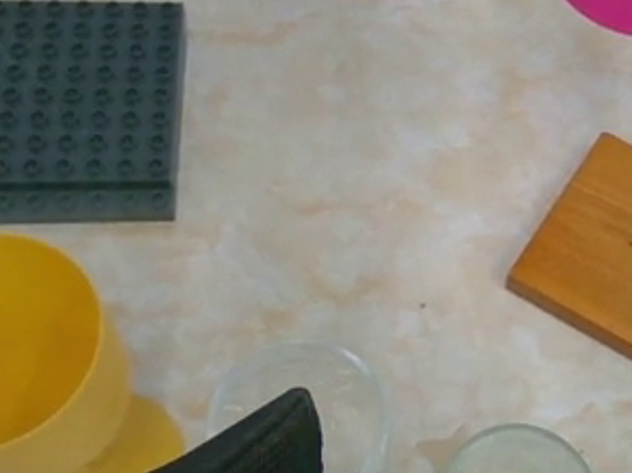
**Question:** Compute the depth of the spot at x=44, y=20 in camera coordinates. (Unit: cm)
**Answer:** About 61.9 cm.

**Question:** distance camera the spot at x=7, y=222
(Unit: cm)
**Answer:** About 57.6 cm.

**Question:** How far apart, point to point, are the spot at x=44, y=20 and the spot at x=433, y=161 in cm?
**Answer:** About 24.3 cm.

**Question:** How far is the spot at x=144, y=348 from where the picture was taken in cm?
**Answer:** About 53.6 cm.

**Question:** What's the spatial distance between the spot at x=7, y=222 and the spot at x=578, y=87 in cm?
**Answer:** About 34.7 cm.

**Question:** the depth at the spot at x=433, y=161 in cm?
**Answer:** About 58.1 cm.

